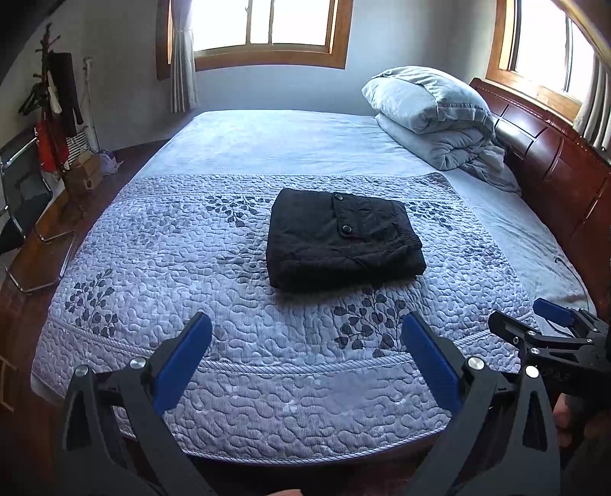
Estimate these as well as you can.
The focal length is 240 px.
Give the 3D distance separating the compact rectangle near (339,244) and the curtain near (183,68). 182.4 centimetres
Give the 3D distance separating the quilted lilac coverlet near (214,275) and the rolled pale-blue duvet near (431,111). 110.9 centimetres
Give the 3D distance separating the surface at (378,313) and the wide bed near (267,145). 86.1 centimetres
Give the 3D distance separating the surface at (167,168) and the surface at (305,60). 162.8 centimetres
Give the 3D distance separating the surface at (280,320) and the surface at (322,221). 21.4 centimetres
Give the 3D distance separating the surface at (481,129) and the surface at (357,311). 124.7 centimetres
